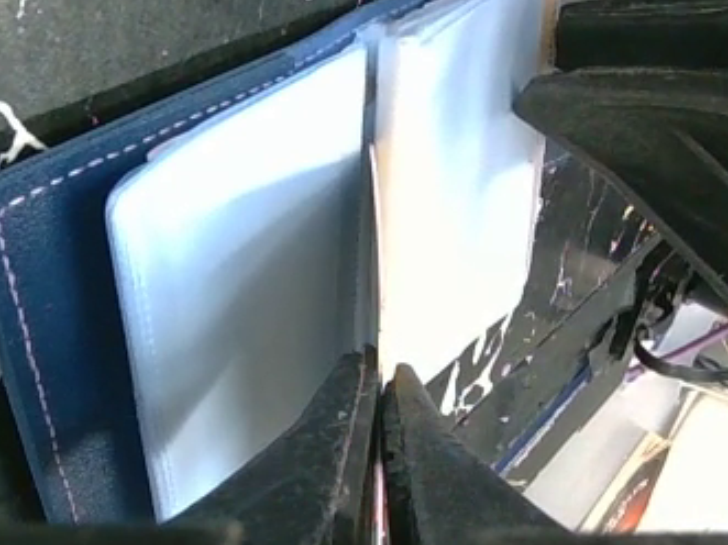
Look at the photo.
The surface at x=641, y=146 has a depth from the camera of 18.9 centimetres.
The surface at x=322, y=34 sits 14.8 centimetres from the camera.
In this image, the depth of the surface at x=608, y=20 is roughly 20.0 centimetres.
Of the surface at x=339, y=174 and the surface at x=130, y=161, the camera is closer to the surface at x=130, y=161.
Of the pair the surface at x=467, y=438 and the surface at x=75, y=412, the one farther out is the surface at x=467, y=438.
